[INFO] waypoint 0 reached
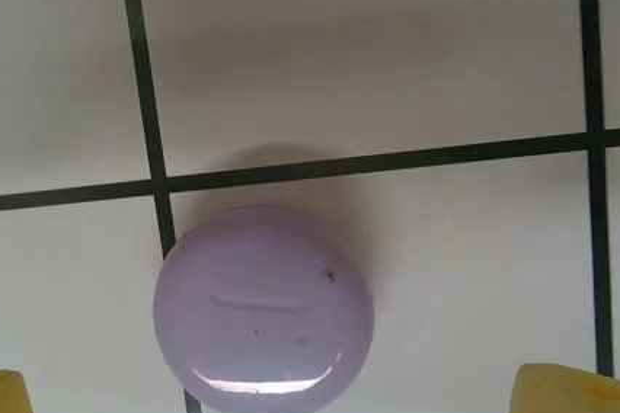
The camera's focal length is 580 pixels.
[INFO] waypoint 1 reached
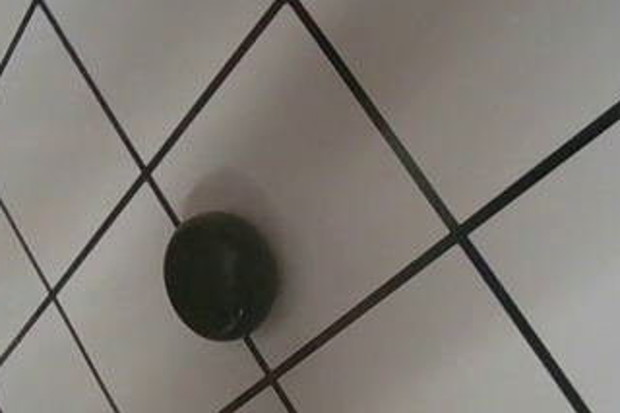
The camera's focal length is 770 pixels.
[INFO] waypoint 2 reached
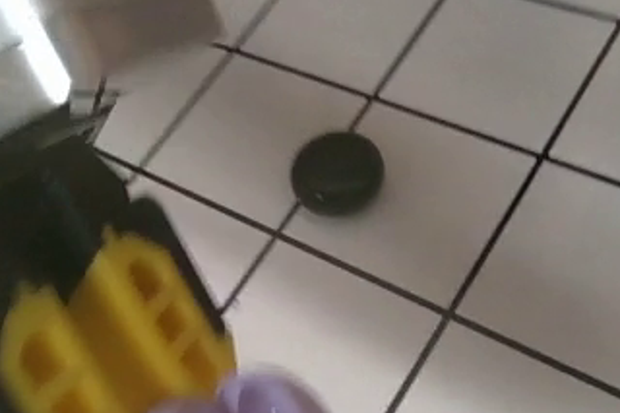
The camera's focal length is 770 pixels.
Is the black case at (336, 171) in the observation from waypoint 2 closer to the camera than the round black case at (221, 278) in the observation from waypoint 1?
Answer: No.
